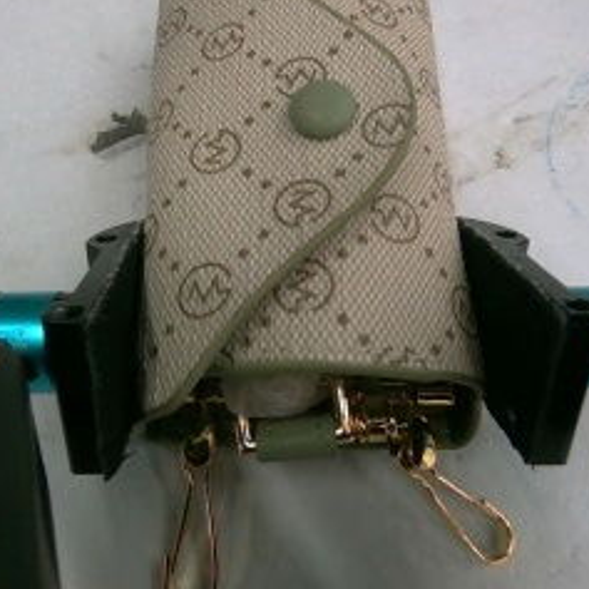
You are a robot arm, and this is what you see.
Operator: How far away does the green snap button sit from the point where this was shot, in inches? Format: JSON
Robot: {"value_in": 3.2}
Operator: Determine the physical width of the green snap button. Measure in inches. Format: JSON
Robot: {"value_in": 0.4}
